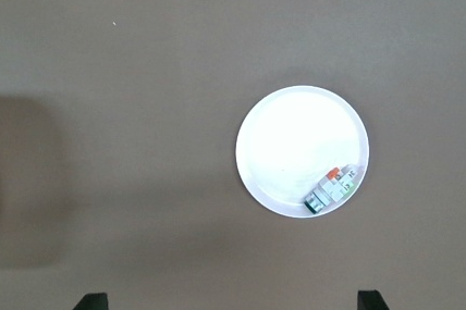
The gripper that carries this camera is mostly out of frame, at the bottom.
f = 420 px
> What distance is the white plate at (301, 133) from the robot's fingertips? In metres, please. Round it.
0.44 metres.
